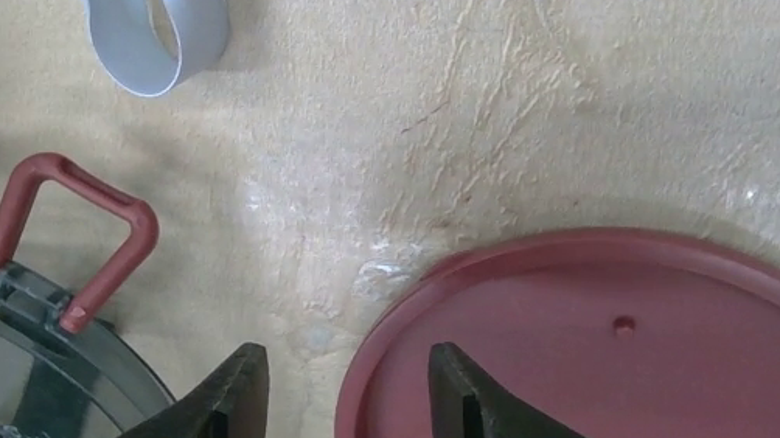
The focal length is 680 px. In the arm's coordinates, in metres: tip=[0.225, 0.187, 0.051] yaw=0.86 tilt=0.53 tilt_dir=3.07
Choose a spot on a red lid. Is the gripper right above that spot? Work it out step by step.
Red lid: at (658, 339)
Where the gripper would land: (392, 311)
Gap right in the image ≈ 0.066 m
Gap up in the image ≈ -0.001 m
Image right, in the arm's axes = (cos(yaw), sin(yaw)) = (cos(0.86), sin(0.86)) = (0.652, 0.758)
Image up, in the arm's axes = (-sin(yaw), cos(yaw)) = (-0.758, 0.652)
Move = gap right × image right + gap up × image up = 0.066 × (0.652, 0.758) + (-0.001) × (-0.758, 0.652) = (0.044, 0.049) m
Goal = tip + move = (0.225, 0.187) + (0.044, 0.049) = (0.269, 0.236) m
Length of the move = √(0.044² + 0.049²) = 0.066 m
Lined up (within 0.02 m)? 0.066 ≥ 0.02, so no
